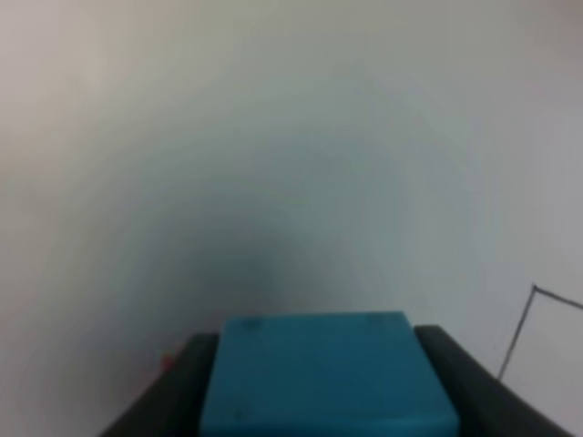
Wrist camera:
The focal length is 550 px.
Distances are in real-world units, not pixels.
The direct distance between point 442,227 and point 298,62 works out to 12.0 cm.
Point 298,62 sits 26.2 cm from the camera.
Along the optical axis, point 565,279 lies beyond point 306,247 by 6.0 cm.
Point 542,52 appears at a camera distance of 31.0 cm.
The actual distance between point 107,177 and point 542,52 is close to 24.3 cm.
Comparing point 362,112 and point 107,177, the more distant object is point 362,112.
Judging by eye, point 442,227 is 30.4 cm from the camera.
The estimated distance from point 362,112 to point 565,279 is 17.0 cm.
